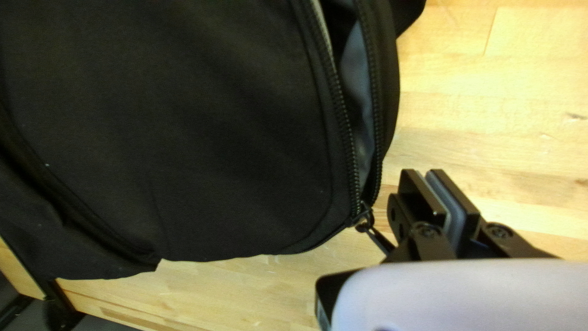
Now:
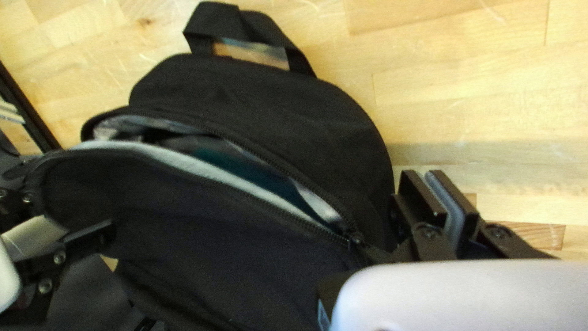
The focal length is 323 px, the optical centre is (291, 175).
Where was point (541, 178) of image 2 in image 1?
[457, 178]
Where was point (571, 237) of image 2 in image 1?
hidden
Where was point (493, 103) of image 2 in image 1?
[431, 102]
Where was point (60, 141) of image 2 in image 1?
out of view
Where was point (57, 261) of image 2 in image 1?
out of view
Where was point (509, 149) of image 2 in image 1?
[436, 147]
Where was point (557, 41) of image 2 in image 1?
[494, 52]
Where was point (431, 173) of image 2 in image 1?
on the gripper
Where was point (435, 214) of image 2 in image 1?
on the gripper
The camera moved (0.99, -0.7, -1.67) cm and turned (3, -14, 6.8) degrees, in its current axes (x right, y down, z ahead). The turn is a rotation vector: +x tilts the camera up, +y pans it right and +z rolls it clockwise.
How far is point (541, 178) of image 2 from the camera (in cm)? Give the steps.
Same point in image 1: (457, 178)
Lens distortion: small
Without the rotation = (457, 178) rotated by (-3, 14, -6.8) degrees = (574, 169)
Disparity in x = 574 - 541 = 33 px
Pixels from centre = 574 - 291 = 283 px
Depth = (focal length × move right - pixels from centre × move ahead) / disparity = (323 × 0.99 - 283 × (-1.67)) / 33 = (319.77 - (-472.61)) / 33 = 792.38 / 33 = 24.0 cm
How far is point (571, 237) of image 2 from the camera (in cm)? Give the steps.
Same point in image 1: hidden, so can't triangulate
Estimated depth ≈ 25.5 cm
